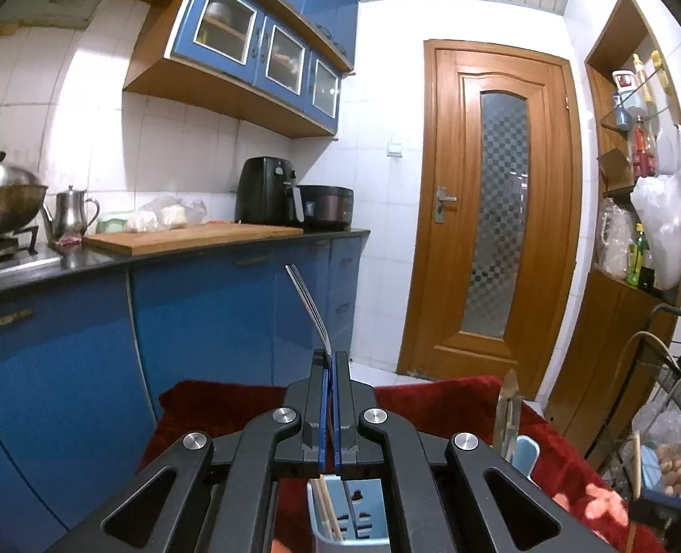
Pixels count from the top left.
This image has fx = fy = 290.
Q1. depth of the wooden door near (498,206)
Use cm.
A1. Its depth is about 125.1cm.

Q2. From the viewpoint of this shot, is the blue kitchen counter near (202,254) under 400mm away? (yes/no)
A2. no

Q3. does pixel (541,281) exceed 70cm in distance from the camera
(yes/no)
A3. yes

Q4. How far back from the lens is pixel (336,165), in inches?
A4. Its depth is about 60.6in.

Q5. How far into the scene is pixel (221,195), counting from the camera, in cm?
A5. About 120.7cm from the camera.

